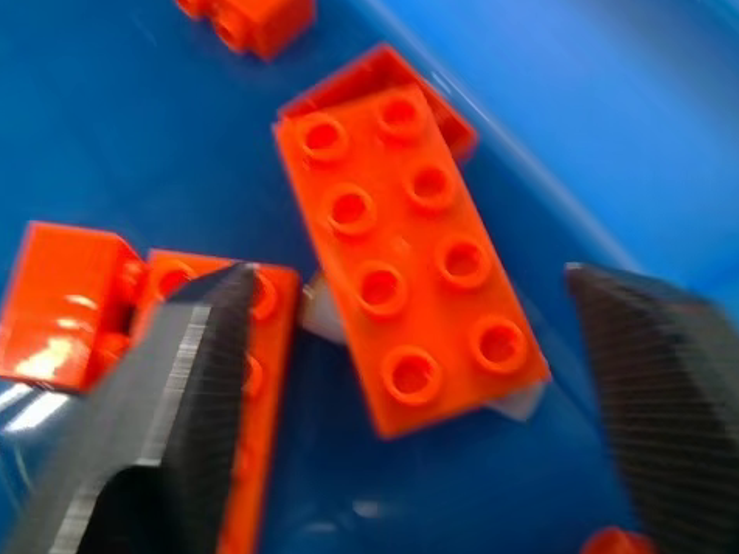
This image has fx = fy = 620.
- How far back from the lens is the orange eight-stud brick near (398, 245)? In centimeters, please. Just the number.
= 11.0
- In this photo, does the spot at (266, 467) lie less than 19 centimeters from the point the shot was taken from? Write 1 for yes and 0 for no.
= 1
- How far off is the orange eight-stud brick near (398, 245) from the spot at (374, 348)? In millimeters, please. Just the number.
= 19
